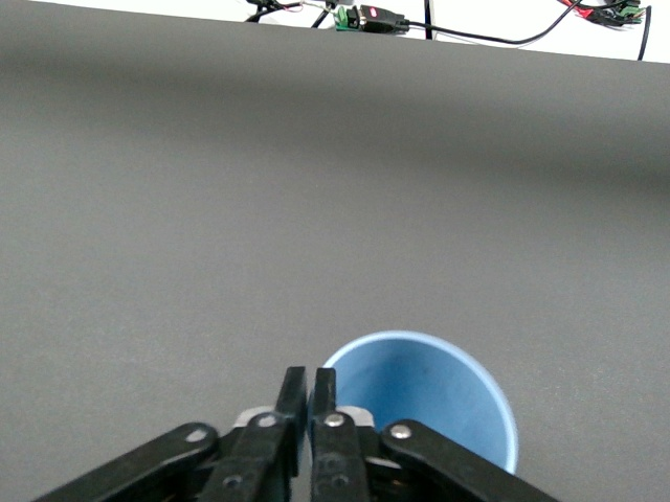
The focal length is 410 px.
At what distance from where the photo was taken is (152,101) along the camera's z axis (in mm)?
403

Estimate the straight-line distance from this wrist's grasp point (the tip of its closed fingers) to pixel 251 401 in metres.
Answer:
0.11

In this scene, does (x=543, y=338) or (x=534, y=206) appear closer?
(x=543, y=338)

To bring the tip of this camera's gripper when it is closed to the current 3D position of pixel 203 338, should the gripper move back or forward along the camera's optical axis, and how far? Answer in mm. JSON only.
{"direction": "forward", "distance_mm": 116}

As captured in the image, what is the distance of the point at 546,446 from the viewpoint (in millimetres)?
253

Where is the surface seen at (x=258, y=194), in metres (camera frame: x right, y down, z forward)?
(-0.069, -0.053, 0.348)

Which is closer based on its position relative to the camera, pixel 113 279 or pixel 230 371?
pixel 230 371

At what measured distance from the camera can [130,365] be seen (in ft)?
0.88

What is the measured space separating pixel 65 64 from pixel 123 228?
24.0 centimetres

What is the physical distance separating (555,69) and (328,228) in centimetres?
34.3

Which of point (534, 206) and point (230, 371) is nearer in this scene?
point (230, 371)

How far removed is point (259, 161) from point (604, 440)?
0.34 meters

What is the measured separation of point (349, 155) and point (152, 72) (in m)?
0.24

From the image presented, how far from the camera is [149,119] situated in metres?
0.39

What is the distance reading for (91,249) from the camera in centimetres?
31.3

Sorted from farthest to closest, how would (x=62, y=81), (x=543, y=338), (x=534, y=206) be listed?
(x=62, y=81) → (x=534, y=206) → (x=543, y=338)

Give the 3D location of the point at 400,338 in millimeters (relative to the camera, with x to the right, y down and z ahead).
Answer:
(26, 35, 171)

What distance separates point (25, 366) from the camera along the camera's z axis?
26.5cm

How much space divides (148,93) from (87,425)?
0.32m

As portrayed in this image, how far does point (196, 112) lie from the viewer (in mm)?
398

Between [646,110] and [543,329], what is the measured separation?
0.30 metres

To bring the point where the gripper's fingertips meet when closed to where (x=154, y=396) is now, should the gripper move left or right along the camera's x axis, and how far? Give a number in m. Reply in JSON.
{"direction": "left", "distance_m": 0.108}

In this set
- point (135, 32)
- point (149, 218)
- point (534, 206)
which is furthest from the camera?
point (135, 32)

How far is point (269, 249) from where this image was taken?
320mm

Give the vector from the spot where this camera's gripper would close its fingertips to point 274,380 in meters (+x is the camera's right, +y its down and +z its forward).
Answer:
(-0.032, 0.020, 0.104)

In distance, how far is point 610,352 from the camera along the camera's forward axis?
0.943 feet

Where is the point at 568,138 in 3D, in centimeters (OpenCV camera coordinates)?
(23.0, -11.7, 40.1)
